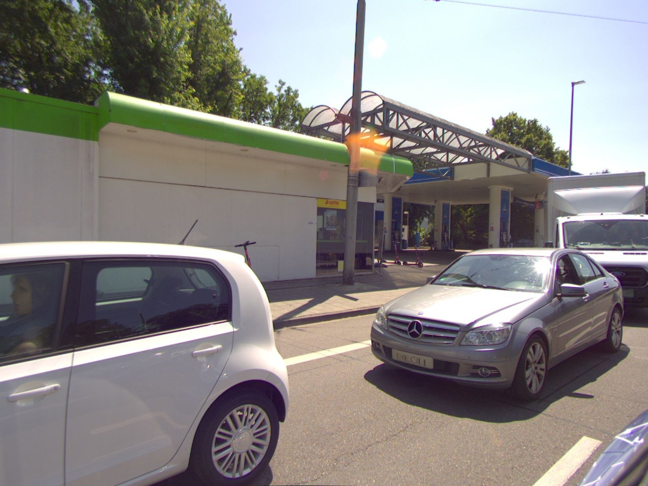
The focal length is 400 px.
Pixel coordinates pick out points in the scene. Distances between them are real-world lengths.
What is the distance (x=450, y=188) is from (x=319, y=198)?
20.1 meters

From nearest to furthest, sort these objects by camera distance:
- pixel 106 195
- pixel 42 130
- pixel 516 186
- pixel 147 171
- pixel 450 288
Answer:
pixel 450 288, pixel 42 130, pixel 106 195, pixel 147 171, pixel 516 186

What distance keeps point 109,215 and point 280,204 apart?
14.9 feet

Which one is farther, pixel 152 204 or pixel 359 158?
pixel 359 158

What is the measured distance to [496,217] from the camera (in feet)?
88.3

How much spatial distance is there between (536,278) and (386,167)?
303 inches

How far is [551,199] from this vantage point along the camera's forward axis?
1151 centimetres

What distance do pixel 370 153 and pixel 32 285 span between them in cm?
1087

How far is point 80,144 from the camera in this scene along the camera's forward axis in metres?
7.75

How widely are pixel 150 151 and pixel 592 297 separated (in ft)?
28.0

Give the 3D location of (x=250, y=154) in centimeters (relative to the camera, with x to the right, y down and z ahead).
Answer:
(-195, -228, 1056)

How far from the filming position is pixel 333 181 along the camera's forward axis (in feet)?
41.5

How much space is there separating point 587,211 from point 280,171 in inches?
315

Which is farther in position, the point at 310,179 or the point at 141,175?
the point at 310,179

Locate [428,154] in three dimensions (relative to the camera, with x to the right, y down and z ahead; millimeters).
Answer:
(5352, -4407, 20966)

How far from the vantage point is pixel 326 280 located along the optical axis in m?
12.0

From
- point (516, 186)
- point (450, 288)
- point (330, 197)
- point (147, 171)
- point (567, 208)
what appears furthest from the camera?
point (516, 186)

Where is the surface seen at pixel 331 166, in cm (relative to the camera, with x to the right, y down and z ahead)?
(22, -227, 1243)

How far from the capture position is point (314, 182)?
39.9ft

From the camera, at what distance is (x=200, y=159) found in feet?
31.8

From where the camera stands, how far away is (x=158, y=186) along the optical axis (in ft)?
29.6

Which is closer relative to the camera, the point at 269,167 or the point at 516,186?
the point at 269,167

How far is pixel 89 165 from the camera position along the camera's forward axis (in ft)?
25.8
